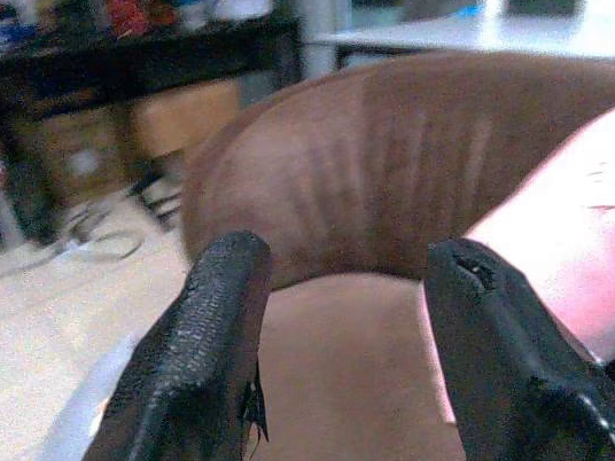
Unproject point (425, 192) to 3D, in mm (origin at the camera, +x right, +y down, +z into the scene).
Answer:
(189, -62, 748)

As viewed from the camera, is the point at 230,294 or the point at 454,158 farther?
the point at 454,158

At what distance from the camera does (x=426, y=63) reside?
0.778m

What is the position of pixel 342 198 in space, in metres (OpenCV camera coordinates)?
(0.060, -0.054, 0.796)

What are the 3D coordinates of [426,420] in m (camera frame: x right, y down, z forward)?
(0.134, 0.214, 0.528)

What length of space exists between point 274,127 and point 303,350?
36.3 centimetres

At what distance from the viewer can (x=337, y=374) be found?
1.950ft

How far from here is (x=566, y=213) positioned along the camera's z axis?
18.66 inches

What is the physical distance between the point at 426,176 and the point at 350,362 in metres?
0.322

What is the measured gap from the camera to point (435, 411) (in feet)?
1.765

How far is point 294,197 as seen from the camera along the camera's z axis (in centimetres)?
78.0

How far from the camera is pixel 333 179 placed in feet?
2.588

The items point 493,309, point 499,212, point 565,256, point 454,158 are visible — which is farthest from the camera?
point 454,158

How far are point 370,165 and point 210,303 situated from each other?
2.400 ft

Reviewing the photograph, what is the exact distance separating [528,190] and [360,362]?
29.9 centimetres

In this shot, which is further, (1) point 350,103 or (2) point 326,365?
(1) point 350,103

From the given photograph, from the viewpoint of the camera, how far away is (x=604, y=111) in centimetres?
60.6

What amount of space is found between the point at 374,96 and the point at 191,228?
37.5 centimetres

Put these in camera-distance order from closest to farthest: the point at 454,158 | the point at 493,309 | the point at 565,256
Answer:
1. the point at 493,309
2. the point at 565,256
3. the point at 454,158

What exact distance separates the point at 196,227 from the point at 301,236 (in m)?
0.175

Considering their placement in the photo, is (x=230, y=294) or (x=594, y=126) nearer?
(x=230, y=294)

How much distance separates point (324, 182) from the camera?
788 mm

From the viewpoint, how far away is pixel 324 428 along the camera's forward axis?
0.526 m
